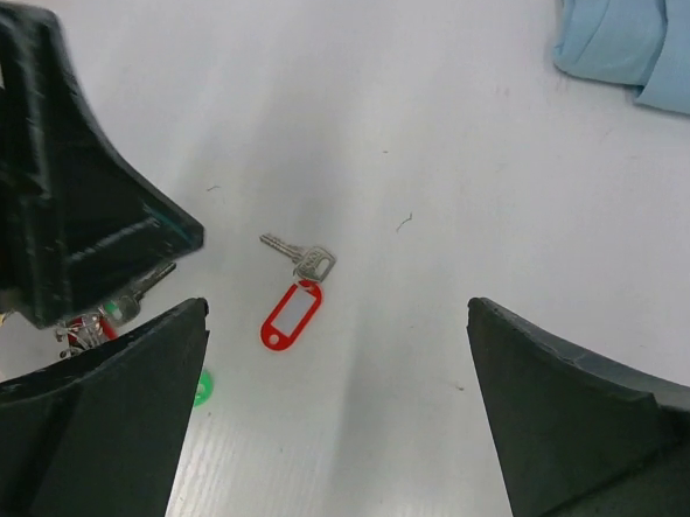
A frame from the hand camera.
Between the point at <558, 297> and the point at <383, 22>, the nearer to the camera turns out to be the point at <558, 297>.
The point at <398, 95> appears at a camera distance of 0.350 meters.
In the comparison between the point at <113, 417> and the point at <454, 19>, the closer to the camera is the point at <113, 417>.
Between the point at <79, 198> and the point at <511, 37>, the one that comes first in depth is the point at <79, 198>.
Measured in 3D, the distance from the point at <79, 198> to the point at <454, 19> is 0.345 meters.
